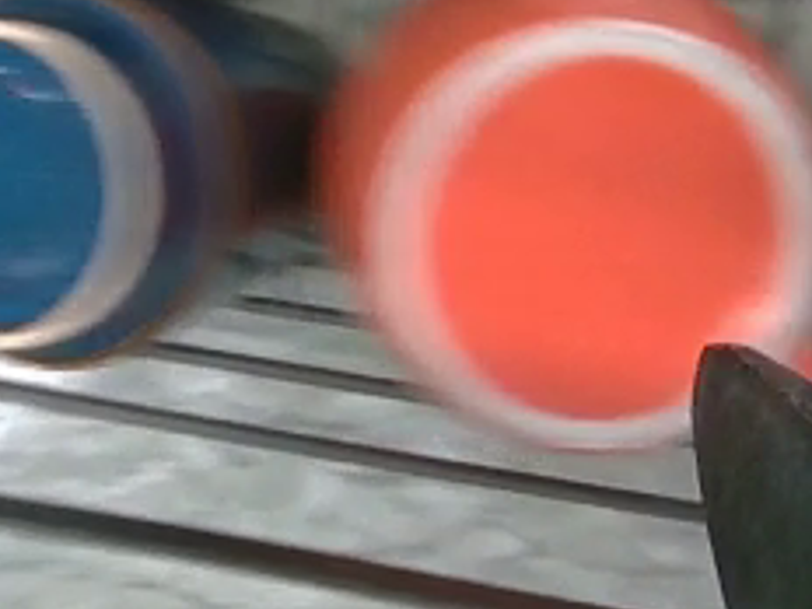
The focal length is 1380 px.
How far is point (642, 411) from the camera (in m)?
0.182
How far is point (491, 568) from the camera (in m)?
0.321
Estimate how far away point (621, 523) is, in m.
0.319
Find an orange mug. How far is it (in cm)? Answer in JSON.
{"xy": [586, 194], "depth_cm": 17.8}
